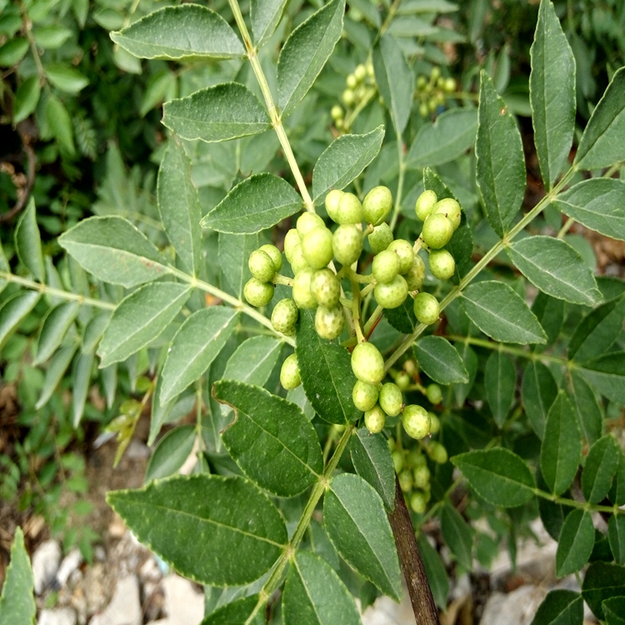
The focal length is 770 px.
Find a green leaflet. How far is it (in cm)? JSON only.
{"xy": [205, 527], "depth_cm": 18.3}
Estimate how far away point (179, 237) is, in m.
0.25
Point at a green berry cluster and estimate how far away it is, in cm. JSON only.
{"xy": [354, 95], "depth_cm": 35.5}
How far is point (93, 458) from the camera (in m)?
0.52
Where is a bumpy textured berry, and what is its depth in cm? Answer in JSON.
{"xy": [367, 363], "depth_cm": 19.2}
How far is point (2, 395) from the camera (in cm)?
50.9
